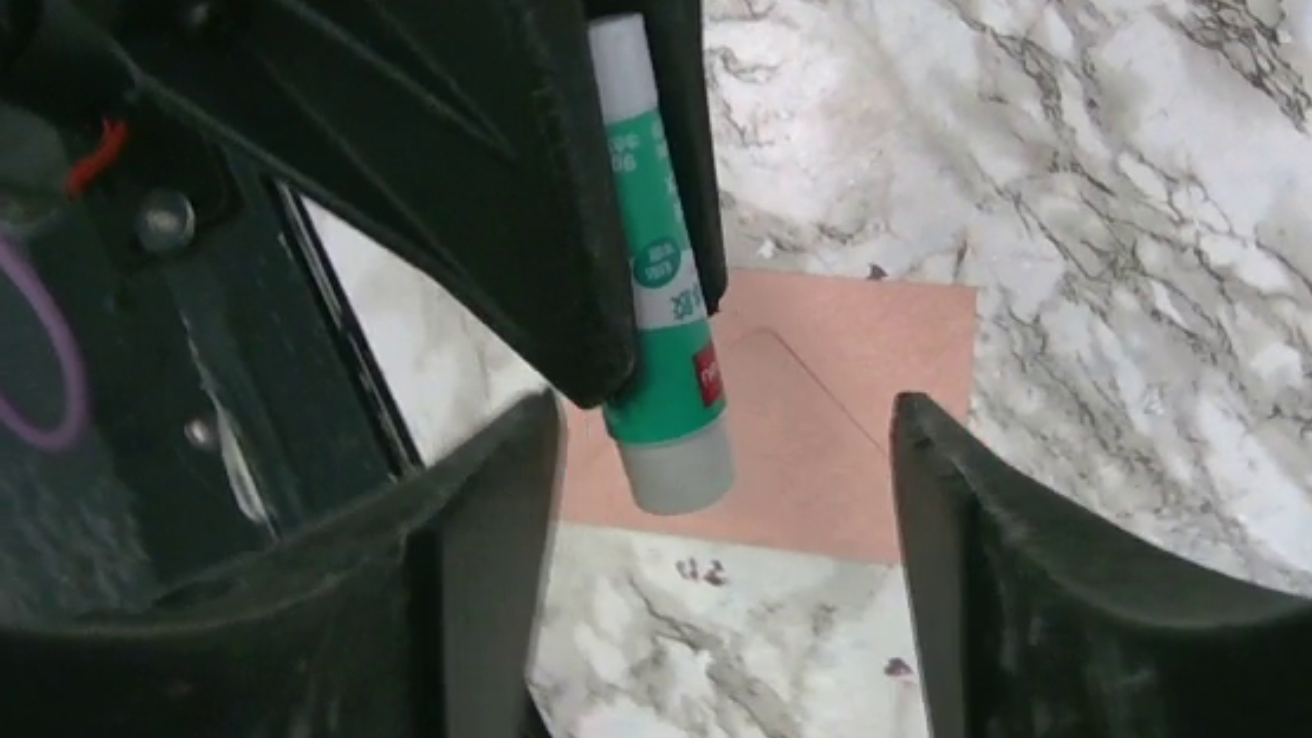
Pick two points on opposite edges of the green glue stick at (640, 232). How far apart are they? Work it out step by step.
Actual span: about 7.2 cm
Endpoints: (610, 17), (679, 511)
Span in the image = sqrt((679 - 610)^2 + (511 - 17)^2) = 499 px
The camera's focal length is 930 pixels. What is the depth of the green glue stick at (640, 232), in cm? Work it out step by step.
Distance from the camera = focal length * actual span / span in the image = 930 * 7.2 / 499 = 13.4 cm
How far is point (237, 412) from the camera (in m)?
0.42
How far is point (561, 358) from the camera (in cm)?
12.8
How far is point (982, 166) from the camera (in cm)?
36.9
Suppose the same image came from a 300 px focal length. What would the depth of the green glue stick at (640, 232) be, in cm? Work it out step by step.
Distance from the camera = focal length * actual span / span in the image = 300 * 7.2 / 499 = 4.3 cm
